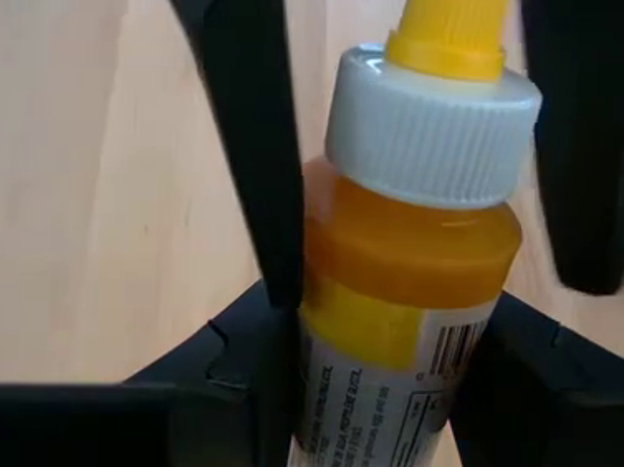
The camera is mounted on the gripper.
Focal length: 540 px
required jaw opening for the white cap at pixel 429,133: 1.5 cm
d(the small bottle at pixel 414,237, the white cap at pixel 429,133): 1.3 cm
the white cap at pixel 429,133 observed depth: 6.2 cm
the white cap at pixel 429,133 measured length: 2.5 cm
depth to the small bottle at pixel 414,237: 6.6 cm
